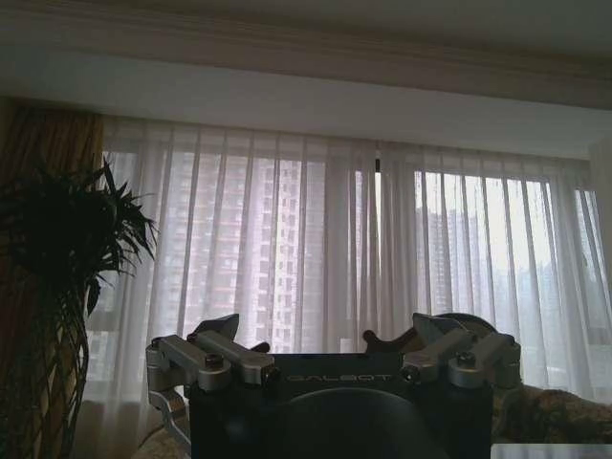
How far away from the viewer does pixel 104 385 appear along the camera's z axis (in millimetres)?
2296

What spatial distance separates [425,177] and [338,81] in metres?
1.22

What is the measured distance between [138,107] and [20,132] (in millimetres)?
756

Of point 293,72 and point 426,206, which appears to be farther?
point 426,206

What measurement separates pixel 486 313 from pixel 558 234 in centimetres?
90.1

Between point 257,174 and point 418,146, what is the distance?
4.128 feet

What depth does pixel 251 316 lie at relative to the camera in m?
2.46

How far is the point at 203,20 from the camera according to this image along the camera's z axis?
6.071 ft

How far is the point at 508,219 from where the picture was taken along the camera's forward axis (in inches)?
113.03

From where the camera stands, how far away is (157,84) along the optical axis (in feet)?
6.76

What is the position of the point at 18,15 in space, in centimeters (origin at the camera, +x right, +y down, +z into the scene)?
(-135.2, -101.1, 175.3)

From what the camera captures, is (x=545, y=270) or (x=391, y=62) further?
(x=545, y=270)

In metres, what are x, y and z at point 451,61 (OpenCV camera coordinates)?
(0.767, -0.915, 2.007)

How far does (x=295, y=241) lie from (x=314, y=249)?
5.60 inches

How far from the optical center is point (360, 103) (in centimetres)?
218.3

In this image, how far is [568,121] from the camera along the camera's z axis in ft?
7.44

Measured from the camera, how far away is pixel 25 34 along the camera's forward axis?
5.745 ft

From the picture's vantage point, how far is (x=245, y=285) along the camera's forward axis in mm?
2491

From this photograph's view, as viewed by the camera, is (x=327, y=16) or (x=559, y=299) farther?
(x=559, y=299)

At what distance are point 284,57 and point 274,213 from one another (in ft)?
3.43

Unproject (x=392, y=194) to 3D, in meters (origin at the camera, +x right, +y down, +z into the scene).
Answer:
(0.625, -0.284, 2.802)
